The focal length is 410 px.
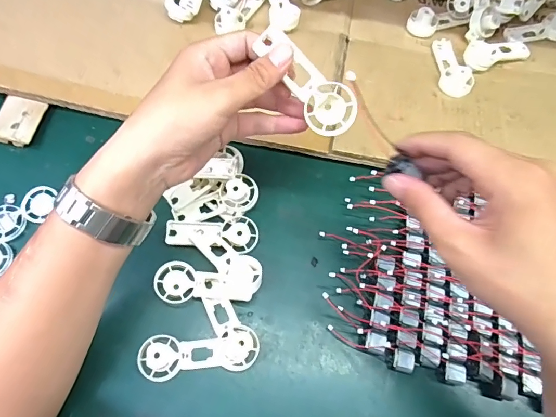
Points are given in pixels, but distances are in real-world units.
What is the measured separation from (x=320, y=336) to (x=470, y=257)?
20.4 centimetres

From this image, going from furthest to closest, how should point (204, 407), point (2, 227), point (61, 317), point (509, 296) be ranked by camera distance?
point (2, 227)
point (204, 407)
point (61, 317)
point (509, 296)

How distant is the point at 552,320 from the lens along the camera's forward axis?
0.214 m

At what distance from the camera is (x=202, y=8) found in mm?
550

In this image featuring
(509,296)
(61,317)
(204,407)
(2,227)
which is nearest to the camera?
(509,296)

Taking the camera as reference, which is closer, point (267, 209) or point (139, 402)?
point (139, 402)

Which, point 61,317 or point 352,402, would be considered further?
point 352,402

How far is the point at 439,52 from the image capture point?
1.806 ft

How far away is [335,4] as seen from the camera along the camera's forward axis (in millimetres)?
576

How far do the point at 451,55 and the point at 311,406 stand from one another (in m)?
0.471

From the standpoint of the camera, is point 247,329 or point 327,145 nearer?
point 247,329

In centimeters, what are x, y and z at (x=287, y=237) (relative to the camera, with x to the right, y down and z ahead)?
(1.0, 3.1, 43.6)

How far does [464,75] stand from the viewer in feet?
1.658

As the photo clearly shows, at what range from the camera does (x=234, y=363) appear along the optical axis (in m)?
0.374

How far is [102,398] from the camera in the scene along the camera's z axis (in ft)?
1.205

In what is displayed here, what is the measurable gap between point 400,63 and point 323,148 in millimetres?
181

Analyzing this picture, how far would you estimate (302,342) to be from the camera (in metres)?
0.395

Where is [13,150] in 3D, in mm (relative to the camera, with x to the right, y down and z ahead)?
(-300, -66, 461)

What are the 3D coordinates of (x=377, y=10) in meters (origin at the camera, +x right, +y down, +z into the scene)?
(0.142, -0.282, 0.578)

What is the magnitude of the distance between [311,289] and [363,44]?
34.2 centimetres

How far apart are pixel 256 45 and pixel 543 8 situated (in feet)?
1.745

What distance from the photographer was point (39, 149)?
461mm

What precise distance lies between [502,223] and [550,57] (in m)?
0.475
